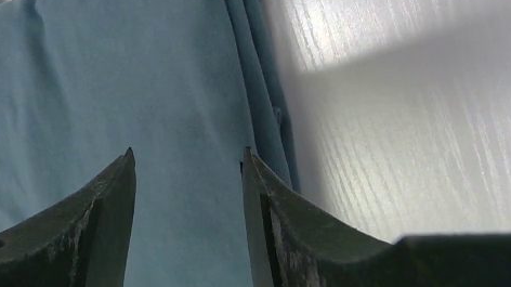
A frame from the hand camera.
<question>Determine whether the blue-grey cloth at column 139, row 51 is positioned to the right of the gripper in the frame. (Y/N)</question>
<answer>N.</answer>
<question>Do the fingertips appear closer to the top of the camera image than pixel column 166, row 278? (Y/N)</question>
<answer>Y.</answer>
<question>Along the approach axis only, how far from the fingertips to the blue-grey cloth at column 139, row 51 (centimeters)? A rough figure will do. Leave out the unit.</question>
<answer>7</answer>
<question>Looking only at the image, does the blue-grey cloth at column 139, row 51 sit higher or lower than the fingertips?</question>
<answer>Higher.</answer>
